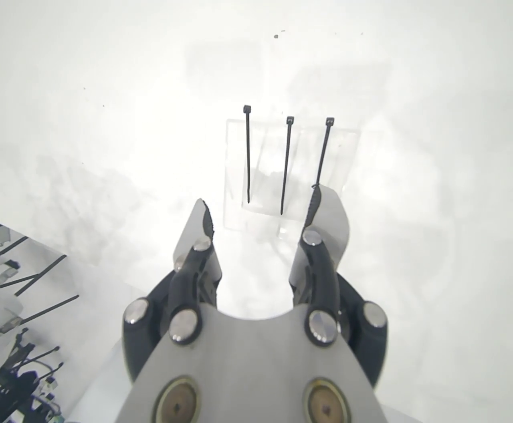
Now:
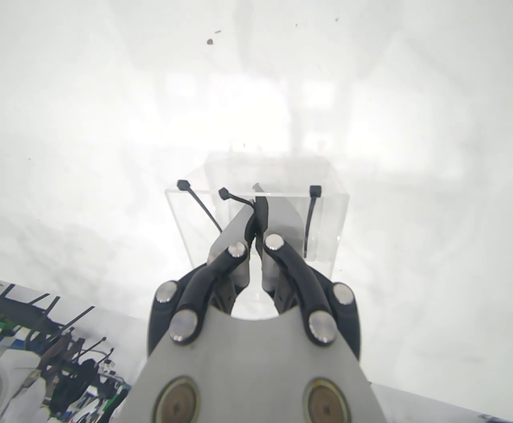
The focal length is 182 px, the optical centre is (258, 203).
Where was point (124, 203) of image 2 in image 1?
[169, 153]
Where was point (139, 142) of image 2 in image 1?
[202, 102]
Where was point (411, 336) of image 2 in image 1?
[396, 323]
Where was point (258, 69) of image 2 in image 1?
[304, 60]
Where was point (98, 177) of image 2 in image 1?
[156, 127]
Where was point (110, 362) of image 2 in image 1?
[52, 381]
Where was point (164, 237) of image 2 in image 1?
[192, 190]
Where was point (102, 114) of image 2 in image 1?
[182, 77]
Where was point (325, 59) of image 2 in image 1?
[348, 58]
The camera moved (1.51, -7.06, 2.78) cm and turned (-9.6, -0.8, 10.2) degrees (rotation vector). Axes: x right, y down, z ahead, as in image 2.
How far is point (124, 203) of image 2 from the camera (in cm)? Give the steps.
In image 1: (169, 153)
Lens distortion: small
With the camera's turn undone = (169, 153) rotated by (9.6, 0.8, -10.2) degrees = (157, 137)
Shift in y = 137 − 203 = -66 px
Pixels from centre = 137 − 203 = -66 px
Depth = (focal length × move down − pixels from centre × move ahead) ÷ shift = (182 × (-7.06) − (-66) × 2.78) ÷ (-66) = (-1284.92 − (-183.48)) ÷ (-66) = -1101.44 ÷ (-66) = 16.7 cm
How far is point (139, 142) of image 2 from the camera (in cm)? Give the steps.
In image 1: (202, 102)
Lens distortion: small
With the camera's turn undone = (202, 102) rotated by (9.6, 0.8, -10.2) degrees = (177, 72)
Shift in y = 72 − 142 = -70 px
Pixels from centre = 72 − 203 = -131 px
Depth = (focal length × move down − pixels from centre × move ahead) ÷ shift = (182 × (-7.06) − (-131) × 2.78) ÷ (-70) = (-1284.92 − (-364.18)) ÷ (-70) = -920.74 ÷ (-70) = 13.2 cm
